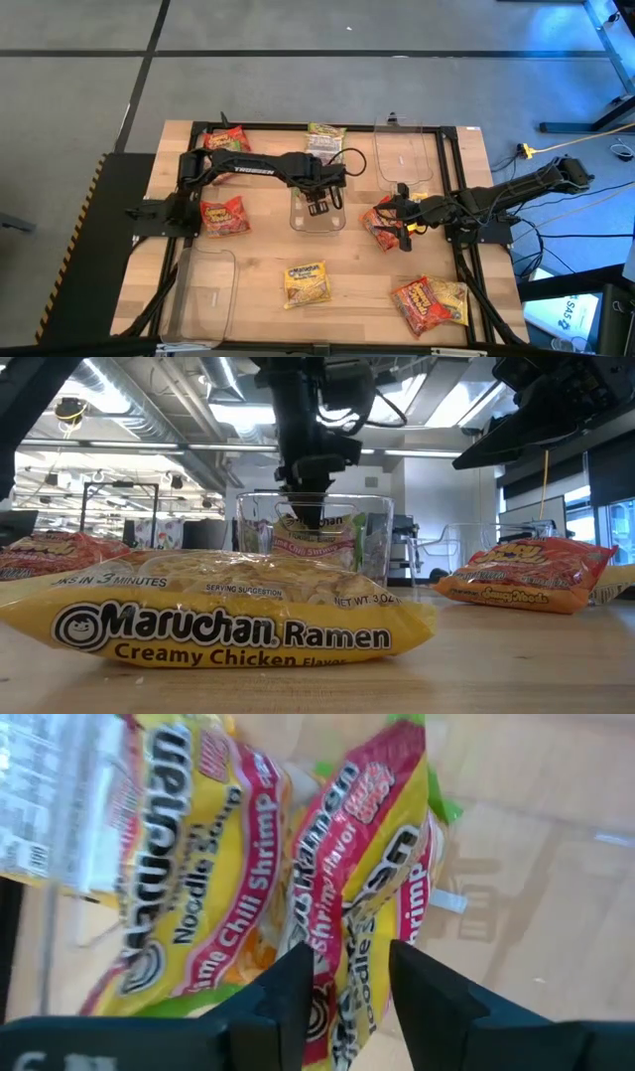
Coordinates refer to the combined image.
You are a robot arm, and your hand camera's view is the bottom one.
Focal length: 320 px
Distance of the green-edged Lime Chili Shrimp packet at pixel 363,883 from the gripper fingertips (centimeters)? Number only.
2.9
